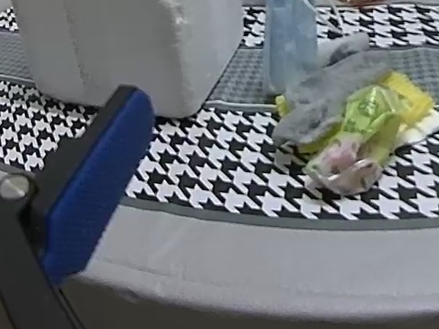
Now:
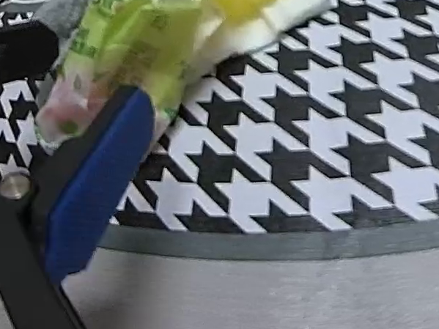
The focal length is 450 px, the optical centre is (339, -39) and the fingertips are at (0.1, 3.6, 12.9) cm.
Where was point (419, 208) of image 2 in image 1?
out of view
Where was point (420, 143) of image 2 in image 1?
out of view
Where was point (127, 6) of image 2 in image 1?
[379, 111]
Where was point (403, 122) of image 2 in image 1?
out of view
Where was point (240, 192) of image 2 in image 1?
[423, 202]
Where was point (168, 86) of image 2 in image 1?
[384, 155]
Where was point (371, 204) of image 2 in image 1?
out of view
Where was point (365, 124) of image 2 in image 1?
out of view
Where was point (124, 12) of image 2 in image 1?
[377, 114]
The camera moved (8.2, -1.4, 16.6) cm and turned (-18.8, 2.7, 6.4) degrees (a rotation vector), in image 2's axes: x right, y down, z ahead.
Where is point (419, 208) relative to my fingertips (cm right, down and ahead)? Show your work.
In image 1: out of view, so can't triangulate
Depth ≈ 11.3 cm
Right of the camera ≈ 2.3 cm
Down from the camera ≈ 7.1 cm
Offset = (right, down, depth) - fingertips = (2.3, 7.1, 11.3) - (0.1, 3.6, 12.9) = (2.2, 3.5, -1.6) cm
If I closed now, would that point be between the fingertips? no
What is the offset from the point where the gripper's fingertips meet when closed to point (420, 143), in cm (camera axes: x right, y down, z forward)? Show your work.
In image 1: out of view, so can't triangulate
Depth ≈ 13.2 cm
Right of the camera ≈ 2.6 cm
Down from the camera ≈ 5.7 cm
Offset = (right, down, depth) - fingertips = (2.6, 5.7, 13.2) - (0.1, 3.6, 12.9) = (2.5, 2.1, 0.3) cm
If I closed now, would that point be between the fingertips? no
